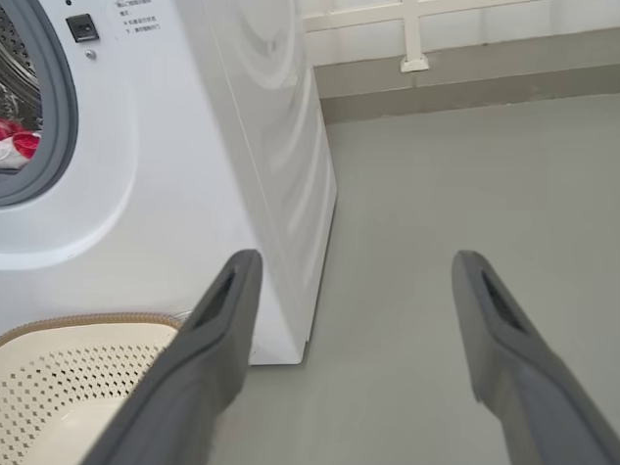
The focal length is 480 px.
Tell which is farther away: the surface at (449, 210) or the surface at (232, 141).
the surface at (449, 210)
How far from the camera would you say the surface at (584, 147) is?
87.7 centimeters
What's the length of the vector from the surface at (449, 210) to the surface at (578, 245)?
21.2 centimeters
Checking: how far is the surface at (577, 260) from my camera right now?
66.8 centimeters
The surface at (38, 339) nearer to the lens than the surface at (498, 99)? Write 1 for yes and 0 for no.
1
